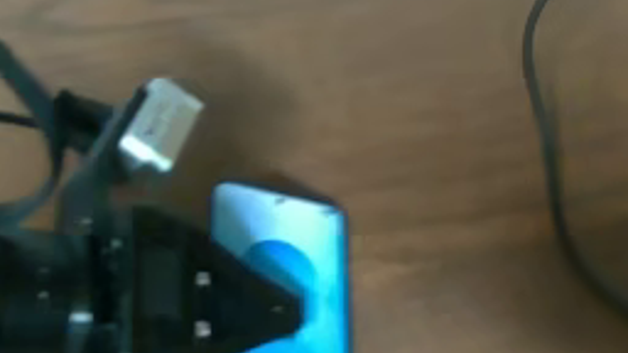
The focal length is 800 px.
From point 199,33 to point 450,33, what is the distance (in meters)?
0.162

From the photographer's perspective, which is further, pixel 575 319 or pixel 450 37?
pixel 450 37

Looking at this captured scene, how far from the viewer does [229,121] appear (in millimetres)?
480

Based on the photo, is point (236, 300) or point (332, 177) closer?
point (236, 300)

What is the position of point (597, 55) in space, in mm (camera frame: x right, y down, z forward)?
(157, -67, 434)

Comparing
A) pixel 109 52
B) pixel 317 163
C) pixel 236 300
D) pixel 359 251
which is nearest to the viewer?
pixel 236 300

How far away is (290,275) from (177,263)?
0.274ft

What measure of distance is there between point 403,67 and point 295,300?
0.550 ft

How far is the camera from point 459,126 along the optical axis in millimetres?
436

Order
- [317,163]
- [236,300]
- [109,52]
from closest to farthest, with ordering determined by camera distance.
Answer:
[236,300] → [317,163] → [109,52]

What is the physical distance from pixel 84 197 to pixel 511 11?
27.1 centimetres

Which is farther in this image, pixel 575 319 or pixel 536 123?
pixel 536 123

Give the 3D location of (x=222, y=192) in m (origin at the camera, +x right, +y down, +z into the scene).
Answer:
(-0.046, 0.008, 0.405)

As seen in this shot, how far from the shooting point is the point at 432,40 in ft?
1.538

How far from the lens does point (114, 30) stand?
54.2 cm

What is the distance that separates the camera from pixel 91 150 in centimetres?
34.1

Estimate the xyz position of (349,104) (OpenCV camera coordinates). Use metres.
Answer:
(0.021, -0.042, 0.463)

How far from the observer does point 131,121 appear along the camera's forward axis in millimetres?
342

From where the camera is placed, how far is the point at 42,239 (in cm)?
31.1

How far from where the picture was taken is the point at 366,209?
1.398 feet

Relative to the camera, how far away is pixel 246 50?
0.503 metres

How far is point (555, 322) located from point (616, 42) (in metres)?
0.167

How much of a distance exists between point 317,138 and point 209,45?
0.108 meters
